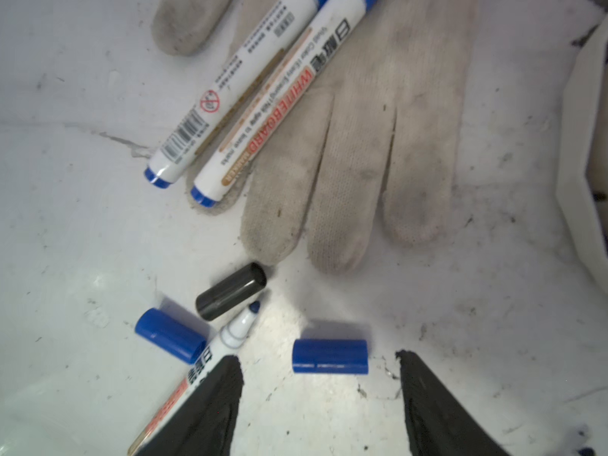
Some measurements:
I'd like the distance from the camera to the table located at (74, 236). Tell me briefly.
The distance from the camera to the table located at (74, 236) is 16.0 cm.
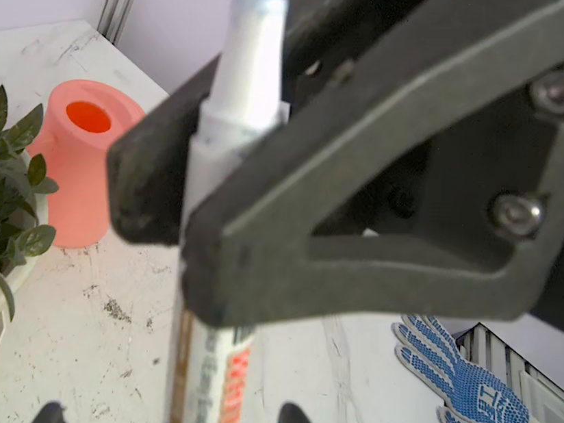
I'd like the distance from the camera to the surface at (4, 262). Tell me briefly.
The distance from the camera to the surface at (4, 262) is 19.8 cm.
